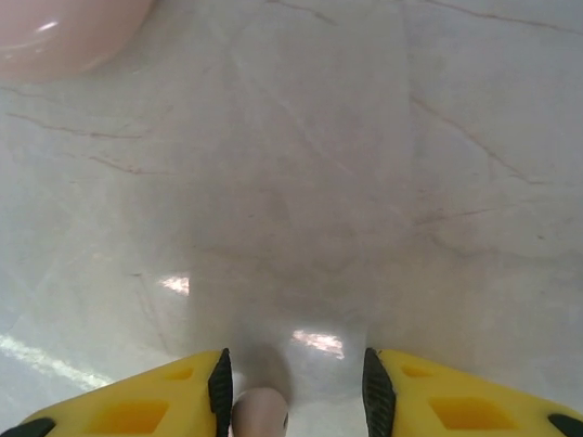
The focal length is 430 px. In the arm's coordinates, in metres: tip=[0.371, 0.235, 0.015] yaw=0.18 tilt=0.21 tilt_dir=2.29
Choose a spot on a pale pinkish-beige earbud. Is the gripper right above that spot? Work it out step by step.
Pale pinkish-beige earbud: at (257, 427)
Going straight down, the gripper lands at: (297, 365)
Error right in the picture ≈ -0.007 m
Error up in the picture ≈ -0.007 m
Picture right, in the arm's axes = (cos(yaw), sin(yaw)) = (cos(0.18), sin(0.18)) = (0.984, 0.179)
Picture up, in the arm's axes = (-sin(yaw), cos(yaw)) = (-0.179, 0.984)
Move = error right * picture right + error up * picture up = -0.007 * (0.984, 0.179) + (-0.007) * (-0.179, 0.984) = (-0.006, -0.008) m
New position = tip + move = (0.371, 0.235) + (-0.006, -0.008) = (0.365, 0.227) m
Length of the move = sqrt((-0.006)^2 + (-0.008)^2) = 0.010 m
Lined up (within 0.02 m)? 0.010 < 0.02, so yes
